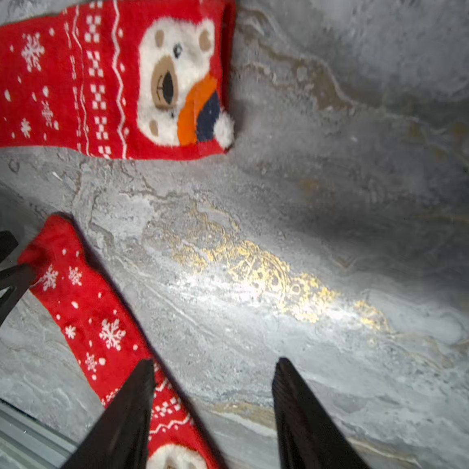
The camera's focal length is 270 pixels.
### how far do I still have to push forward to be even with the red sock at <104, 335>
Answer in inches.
The forward offset of the red sock at <104, 335> from the gripper's fingertips along the tool axis is 3.3 in.

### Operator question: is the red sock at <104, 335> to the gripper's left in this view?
Yep.

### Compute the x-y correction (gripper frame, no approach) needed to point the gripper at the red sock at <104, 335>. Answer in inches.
Aligning the claw with the red sock at <104, 335> in the gripper's frame takes 3.4 in to the left and 3.0 in down.

